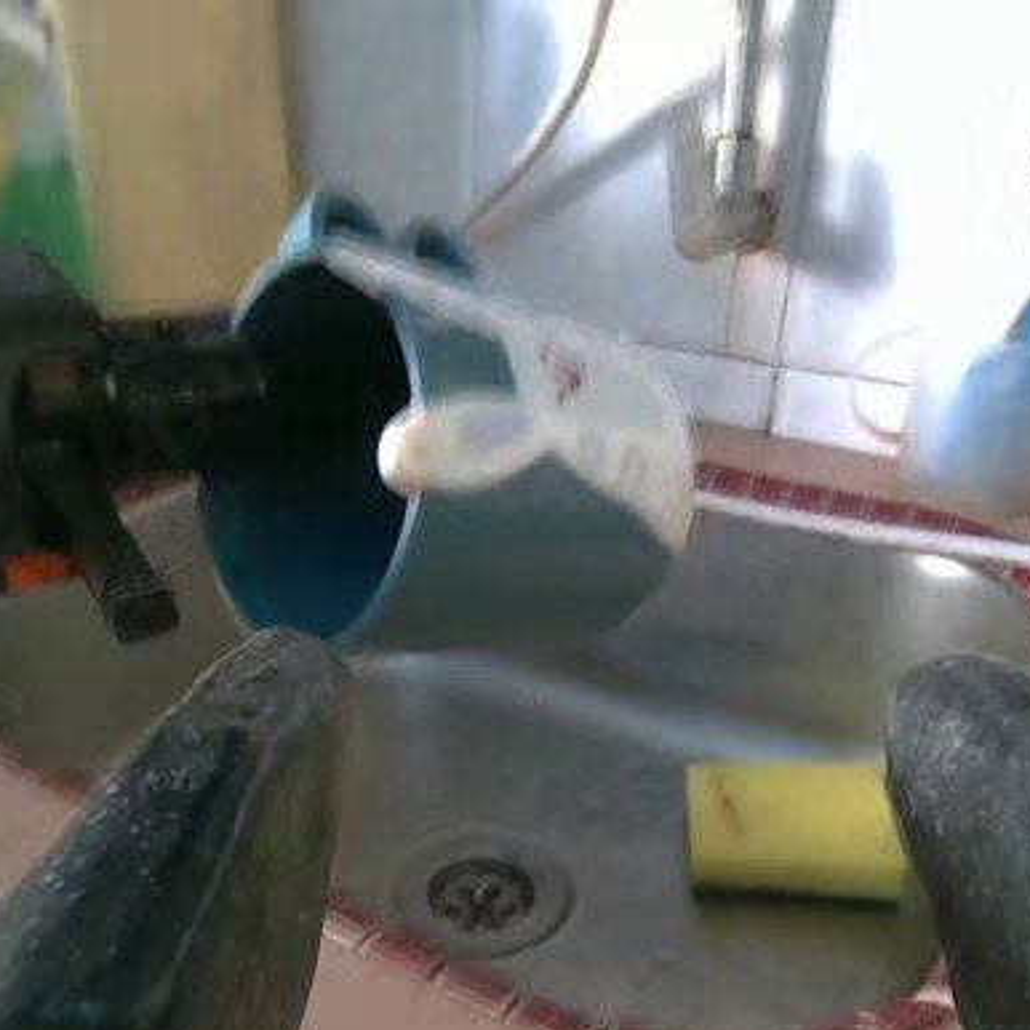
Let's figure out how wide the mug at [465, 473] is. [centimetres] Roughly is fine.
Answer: 9 centimetres.
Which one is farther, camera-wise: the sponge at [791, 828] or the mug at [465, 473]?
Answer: The sponge.
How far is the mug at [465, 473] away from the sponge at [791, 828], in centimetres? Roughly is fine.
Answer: 37 centimetres.
